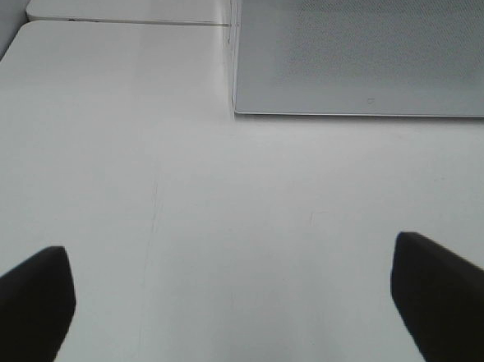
The sideways correction needed to align the end effector with the microwave located at (360, 57) is 14.9 cm to the right.
To face the microwave located at (360, 57) head-on, the arm should shift in its camera frame up.
Along the tool axis, the microwave located at (360, 57) sits beyond the tool tip by 37.9 cm.
